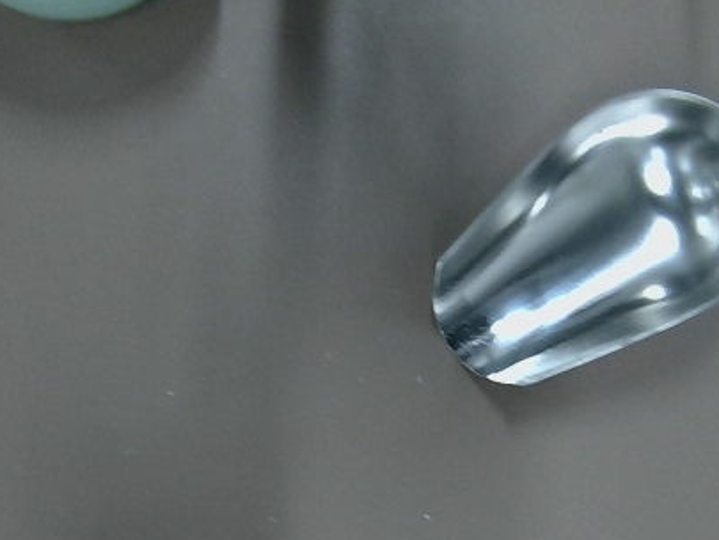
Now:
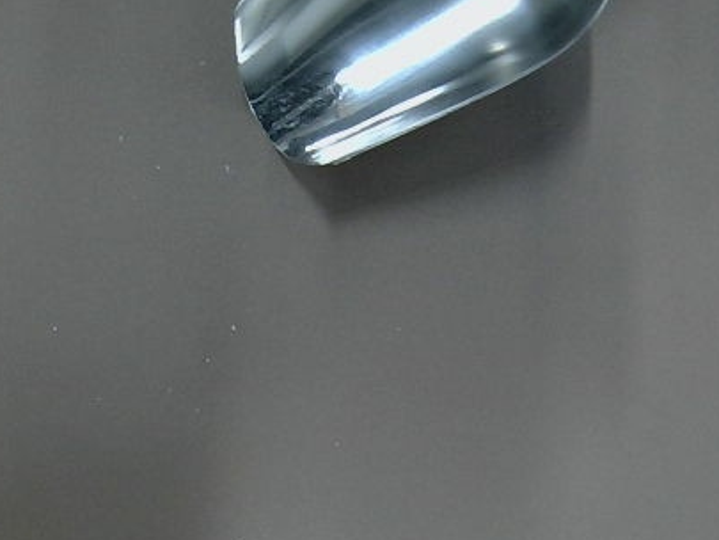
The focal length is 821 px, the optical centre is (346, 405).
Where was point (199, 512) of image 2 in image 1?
out of view
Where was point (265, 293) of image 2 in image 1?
[453, 488]
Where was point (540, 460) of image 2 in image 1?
out of view
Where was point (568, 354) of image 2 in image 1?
[717, 539]
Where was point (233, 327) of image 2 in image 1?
[426, 517]
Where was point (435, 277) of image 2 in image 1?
[600, 473]
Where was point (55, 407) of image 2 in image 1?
out of view
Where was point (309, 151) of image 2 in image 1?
[495, 370]
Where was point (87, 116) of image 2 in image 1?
[300, 337]
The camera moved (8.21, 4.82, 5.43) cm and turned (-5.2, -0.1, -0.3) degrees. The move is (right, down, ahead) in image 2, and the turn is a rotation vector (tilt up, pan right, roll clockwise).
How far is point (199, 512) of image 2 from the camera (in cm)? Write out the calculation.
In image 1: out of view, so can't triangulate
Depth ≈ 32.6 cm
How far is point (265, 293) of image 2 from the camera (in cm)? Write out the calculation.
In image 1: (453, 488)
Lens distortion: small
Without the rotation = (453, 488) rotated by (5.2, 0.1, 0.3) degrees = (454, 414)
Shift in x = 454 - 265 = 189 px
Pixels from centre = 454 - 346 = 108 px
Depth = (focal length * move right - pixels from centre * move ahead) / shift = (821 * 8.21 - 108 * 5.43) / 189 = (6740.41 - 586.44) / 189 = 6153.97 / 189 = 32.6 cm
